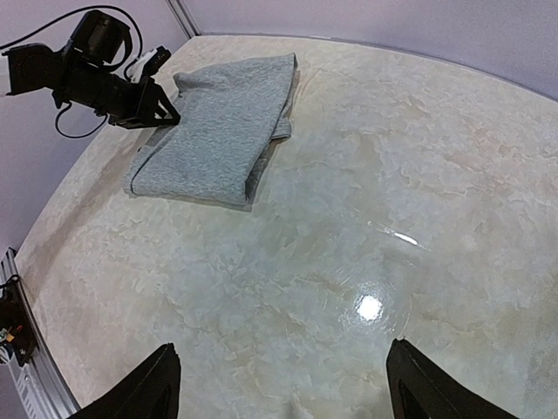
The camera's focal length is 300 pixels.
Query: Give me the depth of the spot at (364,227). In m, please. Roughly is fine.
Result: Approximately 0.29 meters.
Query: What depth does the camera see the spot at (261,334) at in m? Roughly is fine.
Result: I'd estimate 0.27 meters.
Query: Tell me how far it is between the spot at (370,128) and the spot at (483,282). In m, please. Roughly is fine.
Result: I'd say 0.22 meters.
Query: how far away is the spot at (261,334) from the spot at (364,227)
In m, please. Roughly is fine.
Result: I get 0.15 meters.
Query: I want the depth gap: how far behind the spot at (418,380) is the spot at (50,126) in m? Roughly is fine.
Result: Just about 0.42 meters.
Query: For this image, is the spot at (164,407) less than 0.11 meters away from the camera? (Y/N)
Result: Y
